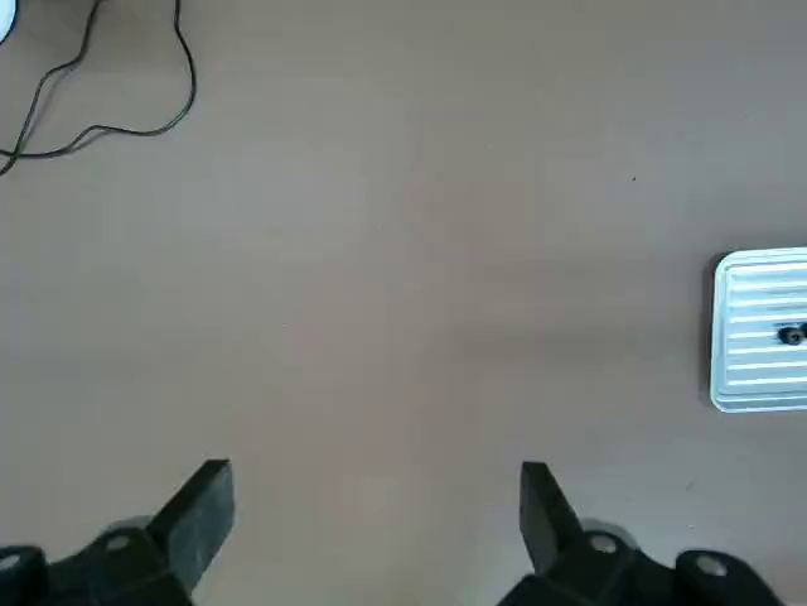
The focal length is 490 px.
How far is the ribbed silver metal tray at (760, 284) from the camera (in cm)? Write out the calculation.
Real size ≈ 19.7 cm
Edge pixels: (758, 250), (758, 410)
Size in the image = 410 - 250 = 160 px
Distance from the camera = focal length · real size / size in the image = 490 · 19.7 / 160 = 60.3 cm
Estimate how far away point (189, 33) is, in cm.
55.5
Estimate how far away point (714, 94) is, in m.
0.549
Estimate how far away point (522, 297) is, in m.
0.594
